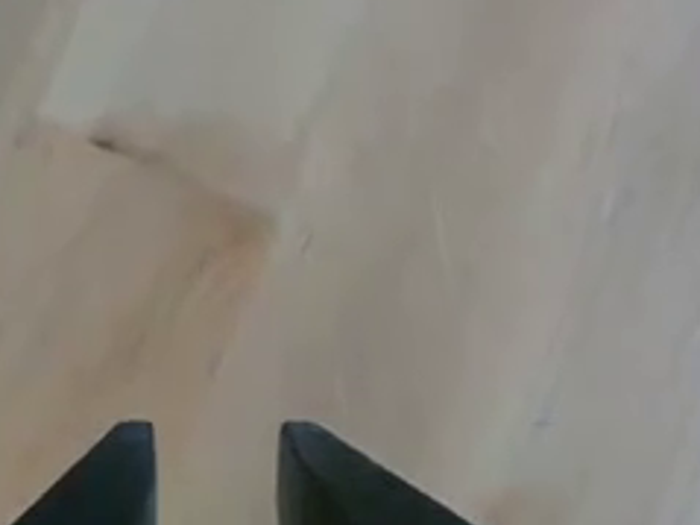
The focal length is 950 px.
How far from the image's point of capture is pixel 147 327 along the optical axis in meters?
0.151

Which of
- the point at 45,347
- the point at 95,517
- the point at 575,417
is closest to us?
the point at 95,517

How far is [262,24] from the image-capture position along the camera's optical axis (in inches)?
6.37

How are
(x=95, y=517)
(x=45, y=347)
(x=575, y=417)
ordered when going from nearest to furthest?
1. (x=95, y=517)
2. (x=45, y=347)
3. (x=575, y=417)

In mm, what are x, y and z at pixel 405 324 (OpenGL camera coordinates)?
(8, -10, -162)

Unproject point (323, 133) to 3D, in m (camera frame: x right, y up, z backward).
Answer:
(-0.005, 0.021, -0.162)

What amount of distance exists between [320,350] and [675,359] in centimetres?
6.0

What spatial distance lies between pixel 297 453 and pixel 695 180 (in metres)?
0.108

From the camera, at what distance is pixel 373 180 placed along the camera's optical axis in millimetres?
164

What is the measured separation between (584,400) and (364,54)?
0.068 meters

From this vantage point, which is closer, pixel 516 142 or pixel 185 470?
pixel 185 470

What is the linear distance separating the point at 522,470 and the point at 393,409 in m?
0.024

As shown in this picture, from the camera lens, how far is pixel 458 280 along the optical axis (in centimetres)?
16.6

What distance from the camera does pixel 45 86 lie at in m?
0.151

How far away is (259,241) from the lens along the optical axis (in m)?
0.158

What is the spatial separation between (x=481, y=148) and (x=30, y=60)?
0.076 m

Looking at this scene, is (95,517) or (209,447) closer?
(95,517)

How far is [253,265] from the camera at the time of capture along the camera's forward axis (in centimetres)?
15.7

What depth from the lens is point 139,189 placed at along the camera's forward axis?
15.3 centimetres

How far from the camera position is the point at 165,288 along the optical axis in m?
0.153

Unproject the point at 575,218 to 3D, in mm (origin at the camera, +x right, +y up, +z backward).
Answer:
(36, 7, -172)

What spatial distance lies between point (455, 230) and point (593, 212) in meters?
0.024
